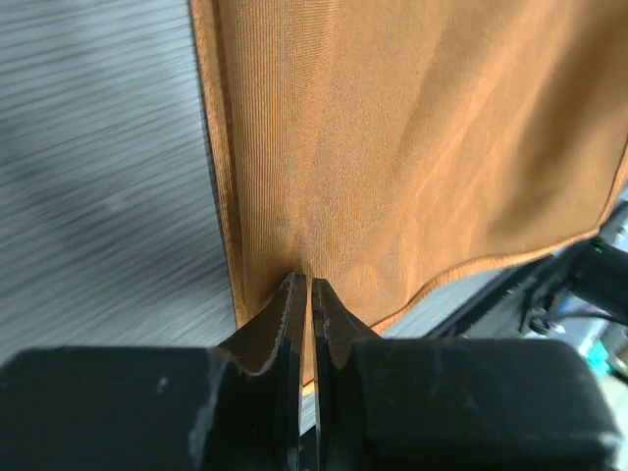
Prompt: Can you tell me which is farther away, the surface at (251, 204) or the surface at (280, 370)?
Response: surface at (251, 204)

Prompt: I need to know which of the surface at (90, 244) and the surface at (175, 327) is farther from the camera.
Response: surface at (175, 327)

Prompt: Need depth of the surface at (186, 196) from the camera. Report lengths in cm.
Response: 11.1

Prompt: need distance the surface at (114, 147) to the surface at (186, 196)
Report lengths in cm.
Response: 2.4

